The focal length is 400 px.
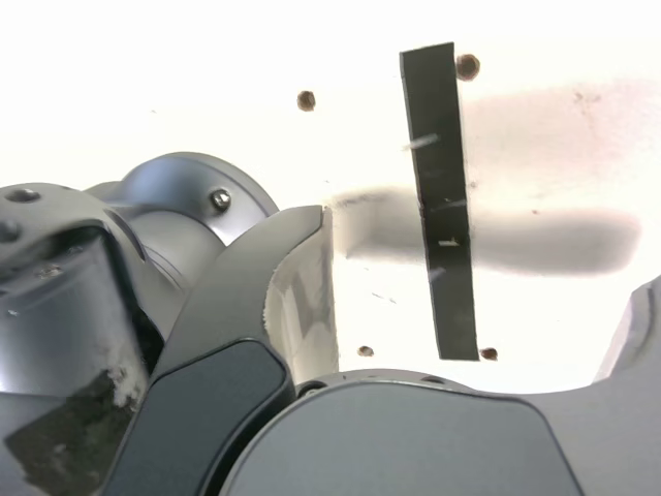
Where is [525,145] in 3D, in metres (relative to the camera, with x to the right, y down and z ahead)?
(0.077, -0.040, 0.156)

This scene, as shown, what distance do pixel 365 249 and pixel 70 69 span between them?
0.17m

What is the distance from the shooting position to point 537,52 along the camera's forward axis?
141 millimetres

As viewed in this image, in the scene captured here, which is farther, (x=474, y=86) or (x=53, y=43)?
(x=53, y=43)

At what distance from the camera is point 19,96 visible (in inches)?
8.38

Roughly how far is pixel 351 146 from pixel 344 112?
0.01 metres

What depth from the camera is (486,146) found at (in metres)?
0.16

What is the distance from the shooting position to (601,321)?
181 mm

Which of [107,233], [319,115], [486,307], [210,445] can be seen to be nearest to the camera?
[210,445]

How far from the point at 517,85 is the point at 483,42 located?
0.065 feet

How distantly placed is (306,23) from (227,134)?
6.1cm

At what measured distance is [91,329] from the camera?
0.12 meters

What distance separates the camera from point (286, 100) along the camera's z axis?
6.87 inches

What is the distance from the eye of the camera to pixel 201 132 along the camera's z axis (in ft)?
0.63

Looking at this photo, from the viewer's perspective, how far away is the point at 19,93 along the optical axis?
212 millimetres

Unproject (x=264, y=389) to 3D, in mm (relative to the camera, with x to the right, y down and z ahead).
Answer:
(-10, 23, 65)

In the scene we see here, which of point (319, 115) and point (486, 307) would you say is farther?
point (486, 307)

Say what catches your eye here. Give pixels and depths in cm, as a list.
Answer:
- strip (443, 207): 17.7 cm
